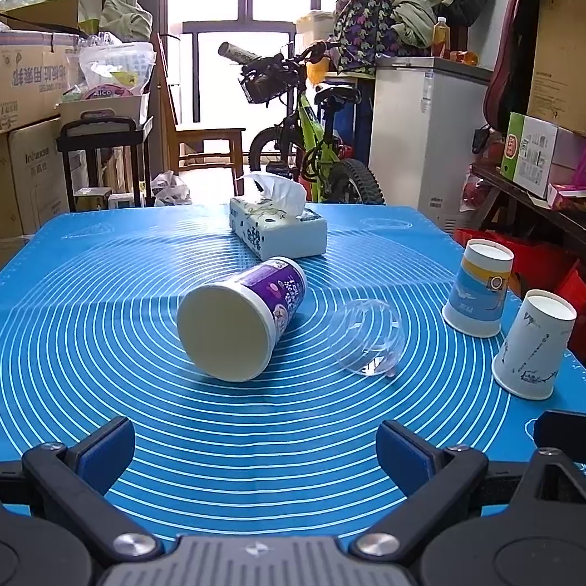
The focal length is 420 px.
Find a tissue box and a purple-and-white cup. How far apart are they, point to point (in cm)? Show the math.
Tissue box: pixel (271, 232), depth ~ 48.9 cm
Purple-and-white cup: pixel (230, 323), depth ~ 30.4 cm
Offset in the image plane ~ 11.4 cm
Depth offset = 48.9 - 30.4 = 18.5 cm
Straight-line distance = sqrt(offset in the image plane**2 + depth offset**2) = sqrt(11.4**2 + 18.5**2) = 21.7 cm
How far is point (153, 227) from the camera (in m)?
0.612
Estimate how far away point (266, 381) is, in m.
0.329
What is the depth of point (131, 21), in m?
1.377
